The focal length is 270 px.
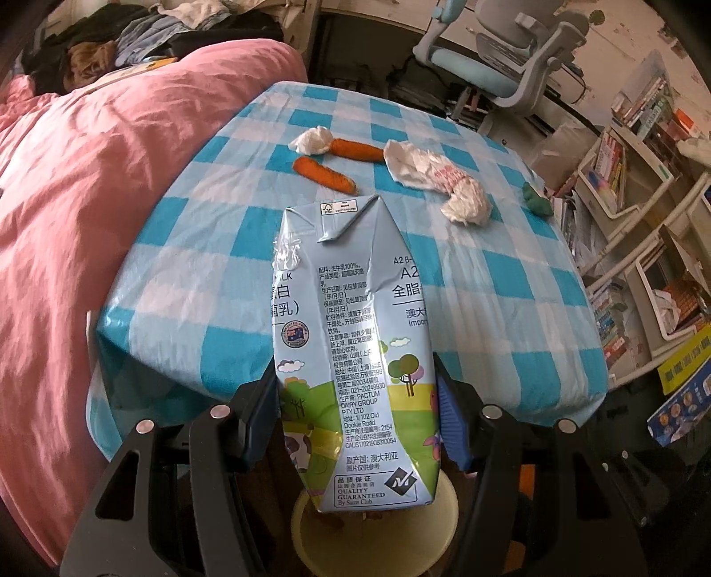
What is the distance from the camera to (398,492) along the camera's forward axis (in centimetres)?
7.5

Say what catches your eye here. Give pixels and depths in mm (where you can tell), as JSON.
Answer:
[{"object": "cream bin", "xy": [440, 510]}, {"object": "checked tablecloth", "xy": [511, 289], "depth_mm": 235}, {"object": "pale blue milk carton", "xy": [351, 355], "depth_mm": 99}]

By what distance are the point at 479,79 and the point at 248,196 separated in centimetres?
76.2

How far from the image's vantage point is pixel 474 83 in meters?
0.567

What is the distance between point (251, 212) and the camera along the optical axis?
0.208 m

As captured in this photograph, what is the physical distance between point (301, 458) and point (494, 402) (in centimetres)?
14.7

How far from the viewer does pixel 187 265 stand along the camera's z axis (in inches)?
6.65

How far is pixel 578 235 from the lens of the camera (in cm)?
71.1

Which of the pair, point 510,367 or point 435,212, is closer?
point 510,367

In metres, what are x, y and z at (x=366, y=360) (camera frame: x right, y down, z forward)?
(0.005, 0.026, 0.098)

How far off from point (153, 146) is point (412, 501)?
336 millimetres

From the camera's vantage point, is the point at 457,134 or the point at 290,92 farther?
the point at 457,134

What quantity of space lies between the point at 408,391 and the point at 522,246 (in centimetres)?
27.5

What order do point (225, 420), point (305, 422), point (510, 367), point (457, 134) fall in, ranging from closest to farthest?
point (225, 420) → point (305, 422) → point (510, 367) → point (457, 134)

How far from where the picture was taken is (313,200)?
0.233m

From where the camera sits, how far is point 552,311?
23.3 cm

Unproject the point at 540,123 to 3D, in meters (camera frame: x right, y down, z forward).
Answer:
(0.717, -0.639, 0.726)

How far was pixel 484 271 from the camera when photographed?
9.40 inches
